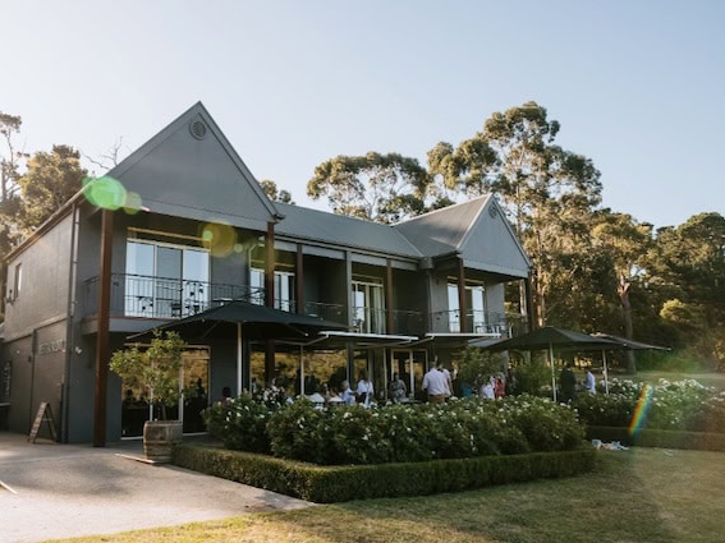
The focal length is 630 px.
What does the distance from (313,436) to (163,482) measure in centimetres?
223

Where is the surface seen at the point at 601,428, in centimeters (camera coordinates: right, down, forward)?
(536, 353, 1415)

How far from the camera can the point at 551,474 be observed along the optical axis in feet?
31.4

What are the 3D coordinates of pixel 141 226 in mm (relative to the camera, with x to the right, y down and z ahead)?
(-5569, -1127, 15861)

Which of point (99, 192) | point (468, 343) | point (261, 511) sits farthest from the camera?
point (468, 343)

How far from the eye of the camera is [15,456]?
37.2 feet

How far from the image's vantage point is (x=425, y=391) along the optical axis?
17.5 m

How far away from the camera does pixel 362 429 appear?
27.9 ft

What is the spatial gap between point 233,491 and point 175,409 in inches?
323

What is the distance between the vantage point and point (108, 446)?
13291 millimetres

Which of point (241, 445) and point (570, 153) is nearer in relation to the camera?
point (241, 445)

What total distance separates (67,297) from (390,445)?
10344mm

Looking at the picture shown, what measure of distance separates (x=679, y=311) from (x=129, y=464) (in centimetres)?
3886

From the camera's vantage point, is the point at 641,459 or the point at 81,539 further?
the point at 641,459

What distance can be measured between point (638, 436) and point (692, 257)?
40350 mm

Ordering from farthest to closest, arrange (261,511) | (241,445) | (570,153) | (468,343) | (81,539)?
(570,153)
(468,343)
(241,445)
(261,511)
(81,539)

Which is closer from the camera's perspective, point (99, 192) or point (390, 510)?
point (390, 510)

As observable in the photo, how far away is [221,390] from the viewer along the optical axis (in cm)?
1639

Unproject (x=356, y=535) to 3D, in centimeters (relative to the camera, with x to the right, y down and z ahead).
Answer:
(-6, 241, 573)

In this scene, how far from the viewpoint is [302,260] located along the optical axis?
19014 millimetres

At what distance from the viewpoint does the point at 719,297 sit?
4496 cm

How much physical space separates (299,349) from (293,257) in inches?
116

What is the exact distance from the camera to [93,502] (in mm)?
7301
